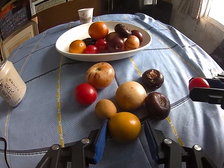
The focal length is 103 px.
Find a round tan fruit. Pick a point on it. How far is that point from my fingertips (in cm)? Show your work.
Where the fingertips would meet: pixel (126, 123), depth ≈ 13.1 cm
Round tan fruit: pixel (130, 95), depth ≈ 13.1 cm
Ahead = object depth − fingertip depth = 13.1 − 13.1 = 0.0 cm
Right of the fingertips ≈ 0.6 cm
Down from the fingertips ≈ -3.6 cm
Total distance = √(ahead² + right² + down²) = √(0.0² + 0.6² + (-3.6)²) = 3.6 cm
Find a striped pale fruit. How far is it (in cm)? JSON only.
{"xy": [100, 75], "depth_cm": 13.9}
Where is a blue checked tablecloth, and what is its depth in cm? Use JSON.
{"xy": [178, 65], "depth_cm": 23.4}
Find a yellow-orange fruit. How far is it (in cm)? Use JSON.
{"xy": [124, 127], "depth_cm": 10.1}
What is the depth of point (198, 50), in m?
0.308
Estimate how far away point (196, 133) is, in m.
0.132
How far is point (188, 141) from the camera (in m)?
0.124
